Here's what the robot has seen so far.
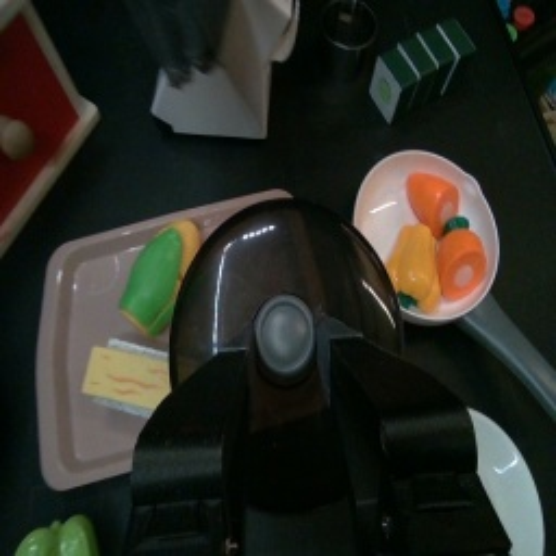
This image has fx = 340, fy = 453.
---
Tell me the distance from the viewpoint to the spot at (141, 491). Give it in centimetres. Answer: 7.0
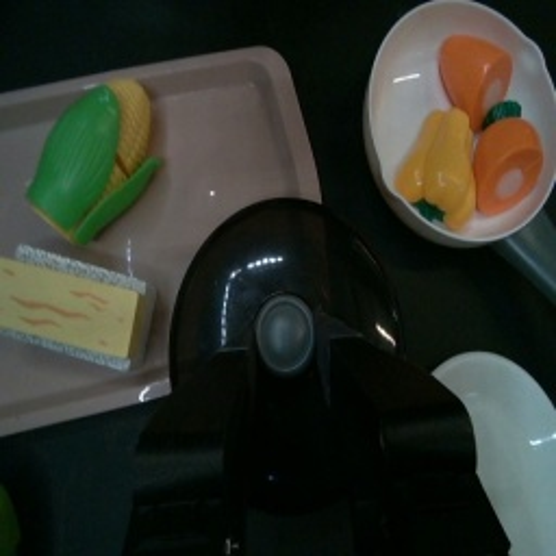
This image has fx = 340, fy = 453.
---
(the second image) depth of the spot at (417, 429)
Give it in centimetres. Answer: 7.2
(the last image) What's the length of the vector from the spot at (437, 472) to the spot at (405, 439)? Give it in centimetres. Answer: 0.9
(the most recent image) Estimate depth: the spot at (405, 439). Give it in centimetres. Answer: 7.1
